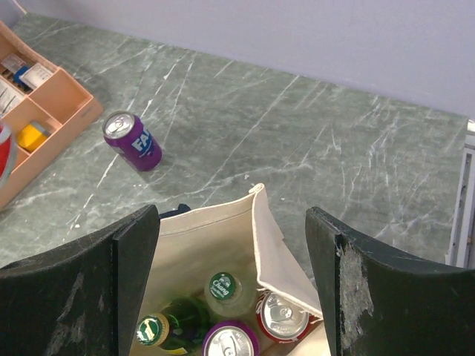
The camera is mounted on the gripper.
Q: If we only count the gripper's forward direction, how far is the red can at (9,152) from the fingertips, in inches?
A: Still 2.3 in.
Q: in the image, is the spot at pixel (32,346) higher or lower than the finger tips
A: The spot at pixel (32,346) is lower in the image.
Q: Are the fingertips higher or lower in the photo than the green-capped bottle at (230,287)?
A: The fingertips are higher in the photo.
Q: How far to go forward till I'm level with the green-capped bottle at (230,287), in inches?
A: Estimated 0.7 in.
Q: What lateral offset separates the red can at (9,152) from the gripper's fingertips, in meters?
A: From here, 0.161 m to the left.
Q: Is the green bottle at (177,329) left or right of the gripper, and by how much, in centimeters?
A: Just about 6.7 cm to the left.
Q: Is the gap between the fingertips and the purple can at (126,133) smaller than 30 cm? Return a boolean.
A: false
